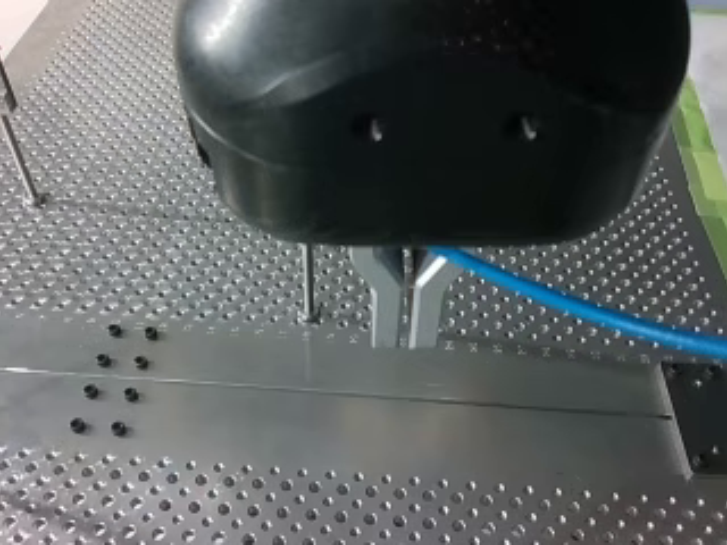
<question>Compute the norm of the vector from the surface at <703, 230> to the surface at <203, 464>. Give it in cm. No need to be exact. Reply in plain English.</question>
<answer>The straight-line distance between the surface at <703, 230> and the surface at <203, 464> is 52 centimetres.</answer>
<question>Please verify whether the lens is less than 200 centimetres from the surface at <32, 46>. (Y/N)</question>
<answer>Y</answer>
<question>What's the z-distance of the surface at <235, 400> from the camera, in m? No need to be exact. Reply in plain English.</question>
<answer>From where the picture was taken, the surface at <235, 400> is about 0.53 metres away.</answer>
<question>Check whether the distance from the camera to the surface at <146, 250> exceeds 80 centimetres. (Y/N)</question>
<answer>N</answer>
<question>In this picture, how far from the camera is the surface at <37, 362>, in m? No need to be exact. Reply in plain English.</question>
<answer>Looking through the camera, the surface at <37, 362> is about 0.55 metres away.</answer>
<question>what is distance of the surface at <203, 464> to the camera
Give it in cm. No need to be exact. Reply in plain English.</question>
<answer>The surface at <203, 464> lies at roughly 49 centimetres from the camera.</answer>
